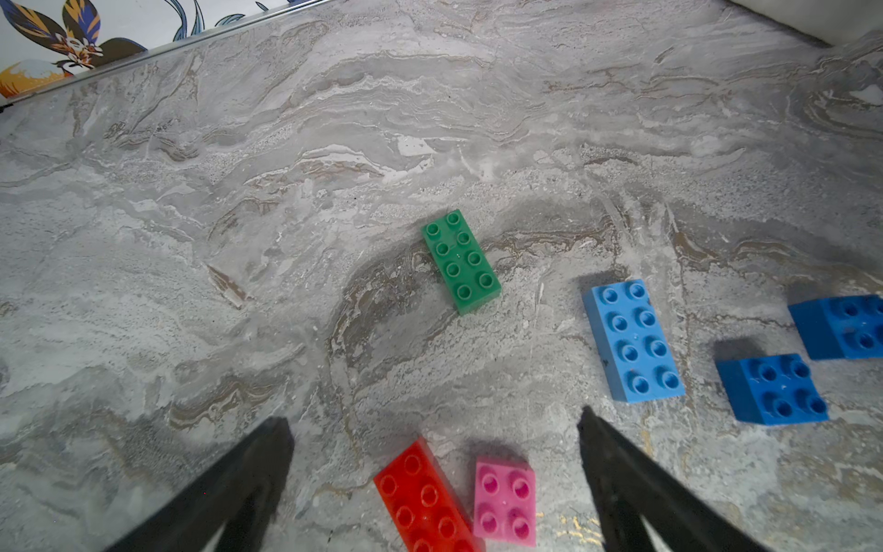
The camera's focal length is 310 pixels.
If you tore the picture into two strips with a vertical tear separating the green brick near x=458, y=255 from the light blue brick near x=630, y=338, which strip would the light blue brick near x=630, y=338 be on, the right or left strip?

right

Which way would a fan aimed from the light blue brick near x=630, y=338 at the green brick near x=458, y=255 push the air, left or right as seen by the camera?

left

